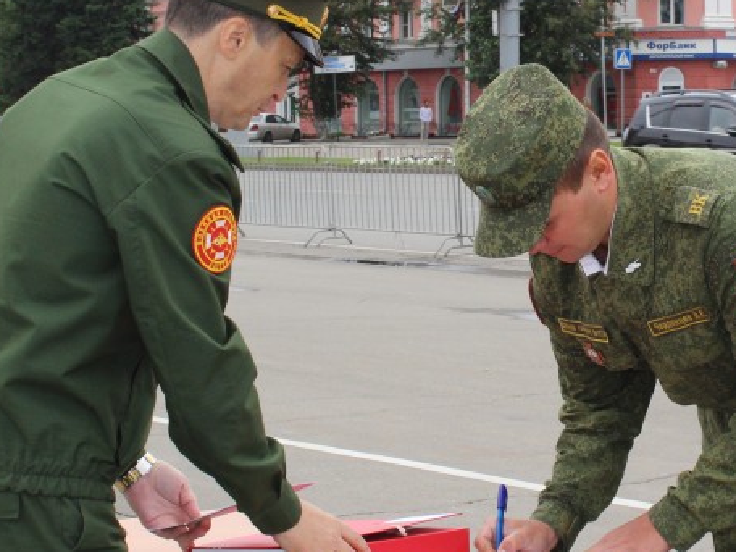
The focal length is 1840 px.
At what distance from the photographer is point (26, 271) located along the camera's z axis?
280 cm

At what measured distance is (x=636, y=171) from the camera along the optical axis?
10.5 feet

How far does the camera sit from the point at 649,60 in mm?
62218

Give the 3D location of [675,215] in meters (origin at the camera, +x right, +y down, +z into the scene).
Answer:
(0.53, -0.10, 3.15)

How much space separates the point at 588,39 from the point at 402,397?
158 feet

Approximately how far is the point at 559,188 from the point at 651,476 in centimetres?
525

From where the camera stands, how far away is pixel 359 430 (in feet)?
31.0

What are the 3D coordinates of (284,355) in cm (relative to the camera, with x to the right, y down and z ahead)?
(-55, 53, 1242)

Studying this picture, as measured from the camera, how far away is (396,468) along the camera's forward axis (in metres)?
8.39

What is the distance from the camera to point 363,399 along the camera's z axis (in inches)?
412

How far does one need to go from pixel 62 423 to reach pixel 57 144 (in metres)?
0.42

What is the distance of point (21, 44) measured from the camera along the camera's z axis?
6750 cm

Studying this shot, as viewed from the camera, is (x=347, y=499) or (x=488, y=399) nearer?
(x=347, y=499)

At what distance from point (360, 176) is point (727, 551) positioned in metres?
18.8

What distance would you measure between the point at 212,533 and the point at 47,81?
1.00 m

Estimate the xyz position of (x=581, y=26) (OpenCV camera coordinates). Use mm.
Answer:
(6650, -7767, 56859)

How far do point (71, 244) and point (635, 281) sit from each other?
1.00 metres

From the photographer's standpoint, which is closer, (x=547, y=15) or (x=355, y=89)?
(x=547, y=15)

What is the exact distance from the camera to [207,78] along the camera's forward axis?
2995 mm

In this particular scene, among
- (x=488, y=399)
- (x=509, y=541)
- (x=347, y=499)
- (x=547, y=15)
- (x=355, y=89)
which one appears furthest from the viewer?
(x=355, y=89)

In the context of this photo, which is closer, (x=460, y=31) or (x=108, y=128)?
(x=108, y=128)

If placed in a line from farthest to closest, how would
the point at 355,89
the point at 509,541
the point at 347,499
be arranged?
the point at 355,89 → the point at 347,499 → the point at 509,541

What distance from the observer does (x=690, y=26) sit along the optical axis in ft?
203
